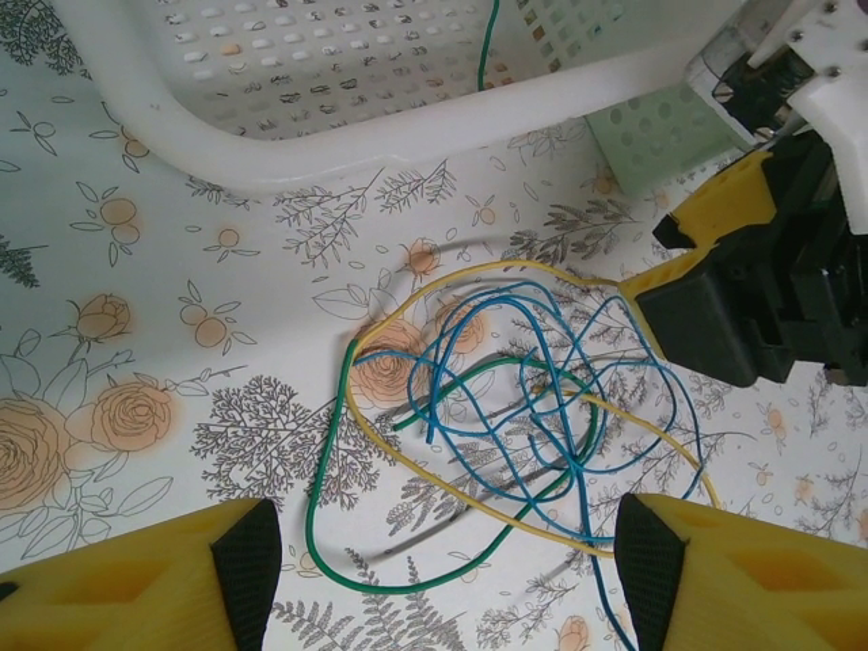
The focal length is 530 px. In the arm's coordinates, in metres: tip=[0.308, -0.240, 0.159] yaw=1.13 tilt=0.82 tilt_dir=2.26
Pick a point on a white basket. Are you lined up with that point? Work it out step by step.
White basket: pixel (318, 80)
Spot straight below the gripper: (306, 493)
Gap right in the image ≈ -0.007 m (measured parallel to the ground, though from here the point appears right of the landing spot)
Gap up in the image ≈ 0.193 m
Image right, in the arm's axes = (cos(yaw), sin(yaw)) = (cos(1.13), sin(1.13)) = (0.427, 0.904)
Image up, in the arm's axes = (-sin(yaw), cos(yaw)) = (-0.904, 0.427)
Move = gap right × image right + gap up × image up = -0.007 × (0.427, 0.904) + 0.193 × (-0.904, 0.427) = (-0.177, 0.076) m
Goal = tip + move = (0.308, -0.240) + (-0.177, 0.076) = (0.131, -0.164) m
Distance to move = √((-0.177)² + 0.076²) = 0.193 m
Lined up (within 0.02 m)? 0.193 ≥ 0.02, so no
